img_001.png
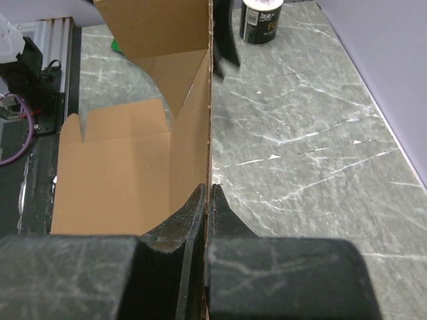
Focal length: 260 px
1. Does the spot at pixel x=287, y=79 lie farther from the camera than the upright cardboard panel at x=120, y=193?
yes
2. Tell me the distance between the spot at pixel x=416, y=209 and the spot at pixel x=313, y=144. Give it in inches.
9.3
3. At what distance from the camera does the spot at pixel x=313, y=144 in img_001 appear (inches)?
23.0
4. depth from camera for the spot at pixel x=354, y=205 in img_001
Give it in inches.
20.6
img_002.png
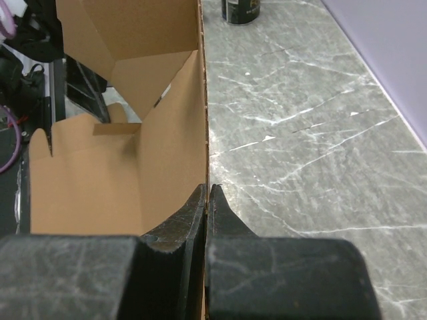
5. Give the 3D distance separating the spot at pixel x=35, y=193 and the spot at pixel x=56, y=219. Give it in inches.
2.7
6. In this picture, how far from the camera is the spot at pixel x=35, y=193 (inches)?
18.1
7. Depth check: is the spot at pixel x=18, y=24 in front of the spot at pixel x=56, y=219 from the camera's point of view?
yes
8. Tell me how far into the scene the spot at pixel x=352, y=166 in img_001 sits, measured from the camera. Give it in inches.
22.1
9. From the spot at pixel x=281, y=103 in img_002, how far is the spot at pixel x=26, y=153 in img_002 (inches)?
22.0
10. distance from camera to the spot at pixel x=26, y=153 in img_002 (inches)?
21.8
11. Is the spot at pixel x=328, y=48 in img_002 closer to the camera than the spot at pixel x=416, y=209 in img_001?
no
